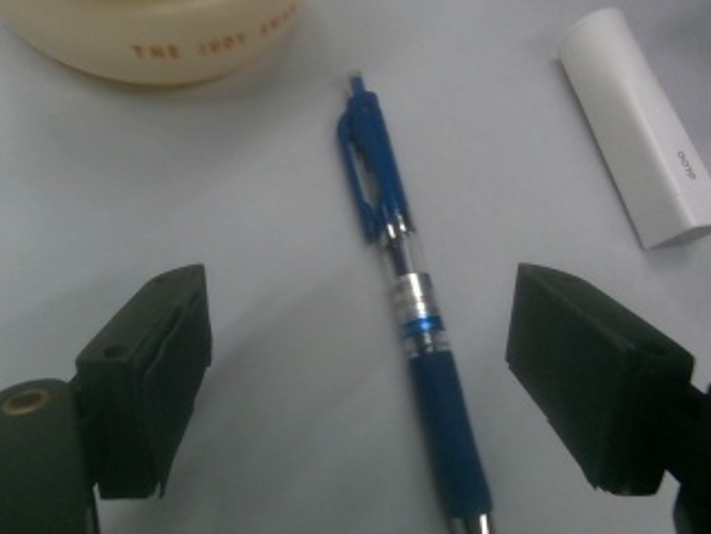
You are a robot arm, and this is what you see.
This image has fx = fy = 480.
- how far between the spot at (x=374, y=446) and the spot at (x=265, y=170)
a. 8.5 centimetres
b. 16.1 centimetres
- a
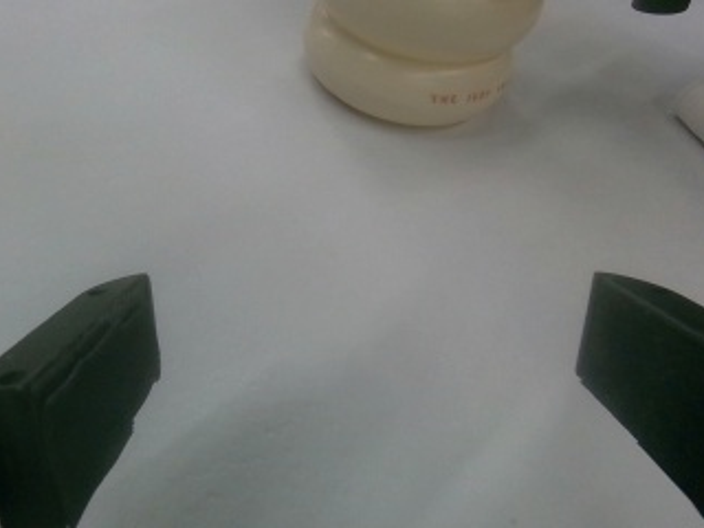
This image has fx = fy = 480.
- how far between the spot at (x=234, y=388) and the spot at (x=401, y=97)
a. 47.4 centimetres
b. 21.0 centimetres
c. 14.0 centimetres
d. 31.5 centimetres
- c
